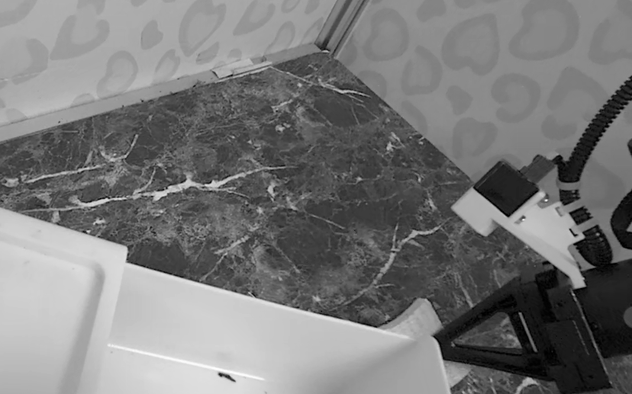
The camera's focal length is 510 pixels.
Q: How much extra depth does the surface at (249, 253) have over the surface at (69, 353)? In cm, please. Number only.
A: 36.8
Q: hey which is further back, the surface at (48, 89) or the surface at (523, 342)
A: surface at (48, 89)
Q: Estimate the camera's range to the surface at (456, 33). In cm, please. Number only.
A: 82.7
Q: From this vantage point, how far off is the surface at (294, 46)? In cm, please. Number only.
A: 85.0
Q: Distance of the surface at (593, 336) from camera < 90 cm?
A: yes
